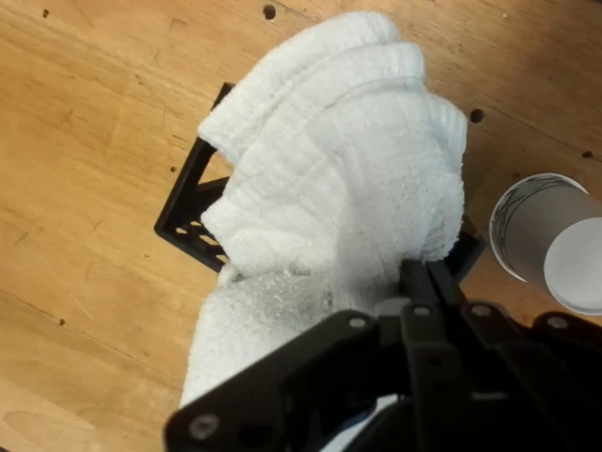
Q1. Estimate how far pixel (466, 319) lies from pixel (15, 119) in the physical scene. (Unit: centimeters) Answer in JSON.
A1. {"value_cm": 38.3}

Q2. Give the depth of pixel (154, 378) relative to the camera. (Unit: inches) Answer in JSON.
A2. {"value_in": 15.8}

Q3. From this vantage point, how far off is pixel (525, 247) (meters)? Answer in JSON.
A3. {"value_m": 0.249}

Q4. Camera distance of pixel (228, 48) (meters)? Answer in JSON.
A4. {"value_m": 0.330}

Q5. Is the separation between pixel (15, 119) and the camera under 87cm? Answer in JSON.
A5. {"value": true}

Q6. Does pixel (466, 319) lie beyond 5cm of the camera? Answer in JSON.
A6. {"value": true}

